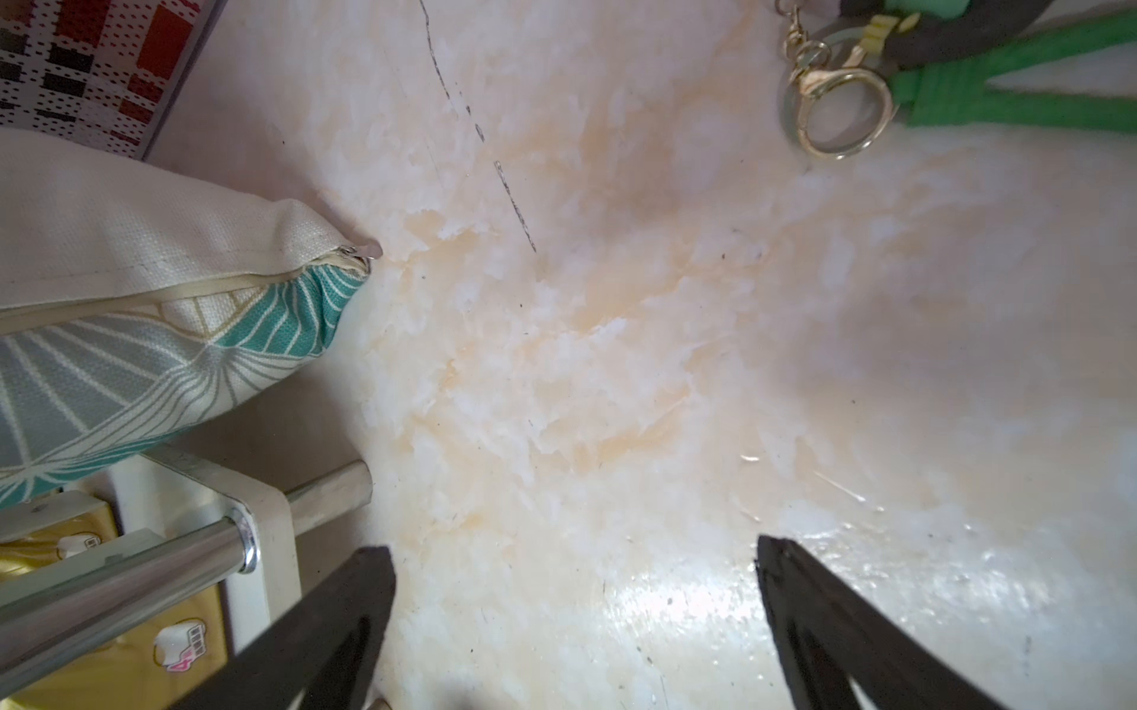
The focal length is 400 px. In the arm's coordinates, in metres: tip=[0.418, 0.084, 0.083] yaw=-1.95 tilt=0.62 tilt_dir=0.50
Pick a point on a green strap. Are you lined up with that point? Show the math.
Green strap: at (949, 97)
Going straight down, the gripper lands at: (663, 472)
Error right in the picture ≈ 0.076 m
Error up in the picture ≈ 0.111 m
Picture right, in the arm's axes = (cos(yaw), sin(yaw)) = (cos(-1.95), sin(-1.95)) = (-0.370, -0.929)
Picture up, in the arm's axes = (-sin(yaw), cos(yaw)) = (0.929, -0.370)
Move = error right * picture right + error up * picture up = 0.076 * (-0.370, -0.929) + 0.111 * (0.929, -0.370) = (0.075, -0.112) m
Goal = tip + move = (0.418, 0.084) + (0.075, -0.112) = (0.493, -0.028) m
Length of the move = sqrt(0.075^2 + (-0.112)^2) = 0.135 m
Lined up (within 0.02 m)? 0.135 >= 0.02, so no
